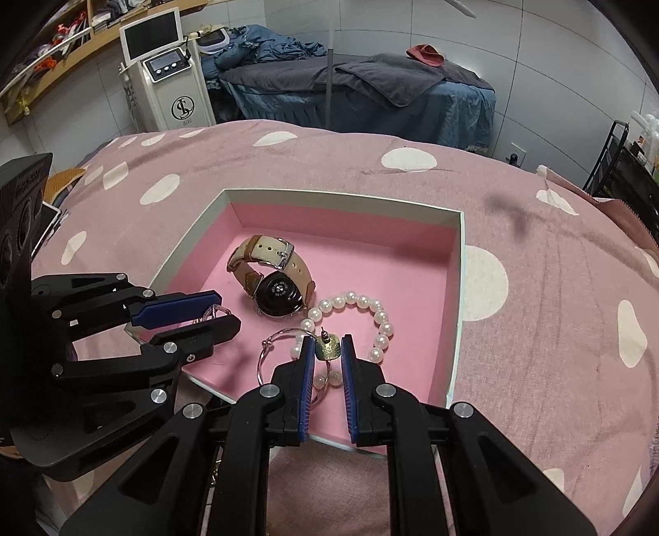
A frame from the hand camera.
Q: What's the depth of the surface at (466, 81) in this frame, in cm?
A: 54.8 cm
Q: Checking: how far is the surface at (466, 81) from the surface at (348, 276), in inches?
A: 33.8 in
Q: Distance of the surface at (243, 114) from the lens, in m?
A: 1.308 m
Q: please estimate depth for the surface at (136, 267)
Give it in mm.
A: 212 mm
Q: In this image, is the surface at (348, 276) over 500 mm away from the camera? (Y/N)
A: N
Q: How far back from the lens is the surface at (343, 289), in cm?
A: 18.1 cm
